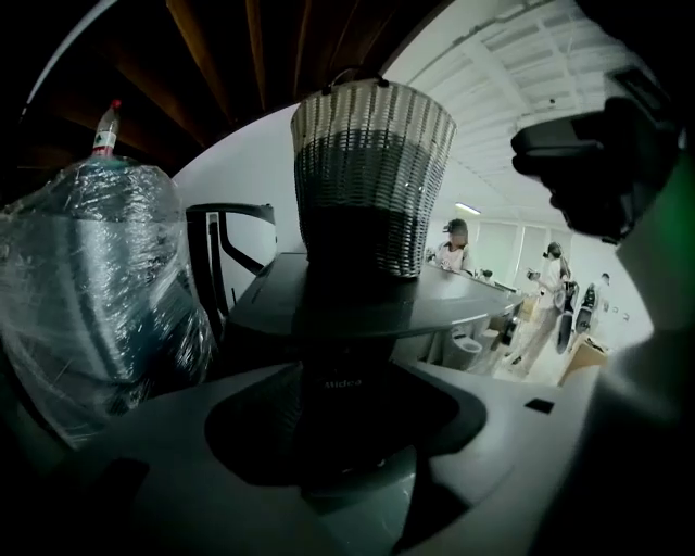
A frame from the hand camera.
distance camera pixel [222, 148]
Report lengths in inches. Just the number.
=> 38.1
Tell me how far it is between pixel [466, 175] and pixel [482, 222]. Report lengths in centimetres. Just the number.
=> 317.8
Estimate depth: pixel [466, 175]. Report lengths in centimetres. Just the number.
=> 273.2
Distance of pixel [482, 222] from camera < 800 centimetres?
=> Yes
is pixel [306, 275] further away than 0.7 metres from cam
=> No
